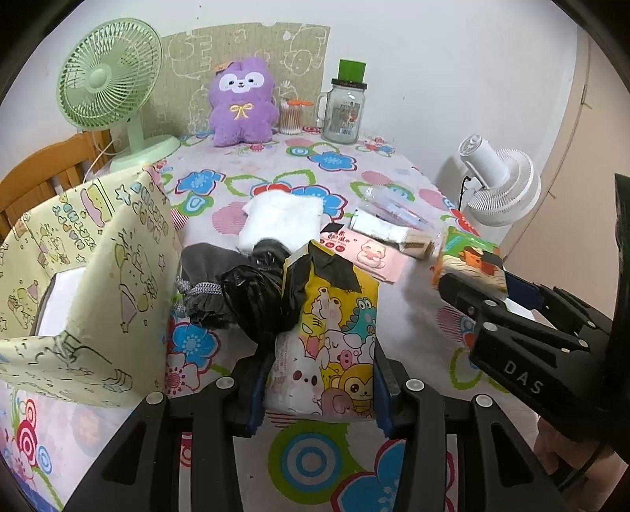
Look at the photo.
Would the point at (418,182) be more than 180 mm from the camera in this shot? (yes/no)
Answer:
Yes
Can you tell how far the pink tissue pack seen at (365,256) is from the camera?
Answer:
Somewhere near 21.9 cm.
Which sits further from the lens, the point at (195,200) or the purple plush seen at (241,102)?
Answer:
The purple plush seen at (241,102) is the more distant one.
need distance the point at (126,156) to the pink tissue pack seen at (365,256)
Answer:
That's roughly 51.4 cm.
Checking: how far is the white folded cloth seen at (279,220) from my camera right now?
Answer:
21.6 cm.
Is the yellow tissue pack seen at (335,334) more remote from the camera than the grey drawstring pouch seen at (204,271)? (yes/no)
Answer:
No
